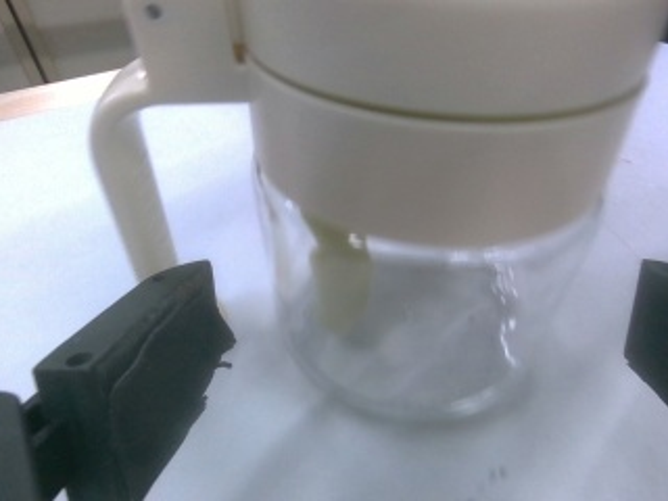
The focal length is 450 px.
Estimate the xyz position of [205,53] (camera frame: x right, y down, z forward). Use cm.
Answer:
(-2.2, -3.4, 8.0)

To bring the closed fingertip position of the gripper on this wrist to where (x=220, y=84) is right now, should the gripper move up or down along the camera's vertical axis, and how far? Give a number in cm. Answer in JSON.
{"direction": "up", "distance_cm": 3.7}

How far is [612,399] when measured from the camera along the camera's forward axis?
0.132 m

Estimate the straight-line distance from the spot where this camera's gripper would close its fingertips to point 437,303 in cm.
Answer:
5.5

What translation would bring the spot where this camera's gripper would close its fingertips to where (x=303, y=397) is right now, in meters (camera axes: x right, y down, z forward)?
(-0.029, 0.037, 0.025)

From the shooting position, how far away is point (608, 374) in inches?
5.44

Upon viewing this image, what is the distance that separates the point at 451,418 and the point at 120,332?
0.323 feet

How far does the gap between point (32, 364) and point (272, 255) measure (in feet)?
0.276

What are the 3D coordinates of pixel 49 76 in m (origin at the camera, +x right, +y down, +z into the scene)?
(-0.734, -0.453, 1.243)

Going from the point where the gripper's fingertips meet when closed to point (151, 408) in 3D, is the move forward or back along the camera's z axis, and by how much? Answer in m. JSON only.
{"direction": "back", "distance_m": 0.044}

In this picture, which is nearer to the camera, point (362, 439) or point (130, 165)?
point (130, 165)

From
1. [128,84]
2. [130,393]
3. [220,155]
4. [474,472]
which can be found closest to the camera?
[130,393]

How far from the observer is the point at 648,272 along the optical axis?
0.076 meters

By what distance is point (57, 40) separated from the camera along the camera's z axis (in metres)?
1.213

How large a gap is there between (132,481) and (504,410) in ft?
0.343

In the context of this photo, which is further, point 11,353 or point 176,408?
point 11,353

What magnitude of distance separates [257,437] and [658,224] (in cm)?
19.1

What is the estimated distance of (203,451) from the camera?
0.416 ft

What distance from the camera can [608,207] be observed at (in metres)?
0.201

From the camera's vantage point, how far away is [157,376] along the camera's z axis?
6.9cm

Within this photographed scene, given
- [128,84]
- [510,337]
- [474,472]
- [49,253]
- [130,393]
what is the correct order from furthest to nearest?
1. [49,253]
2. [510,337]
3. [474,472]
4. [128,84]
5. [130,393]

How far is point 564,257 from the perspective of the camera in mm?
178

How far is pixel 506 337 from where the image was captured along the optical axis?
5.93 inches

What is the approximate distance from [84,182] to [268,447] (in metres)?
0.161

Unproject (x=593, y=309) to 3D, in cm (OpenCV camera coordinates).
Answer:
(9.6, 2.2, 15.8)

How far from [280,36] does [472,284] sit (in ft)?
0.409

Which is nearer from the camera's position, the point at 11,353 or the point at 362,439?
the point at 362,439
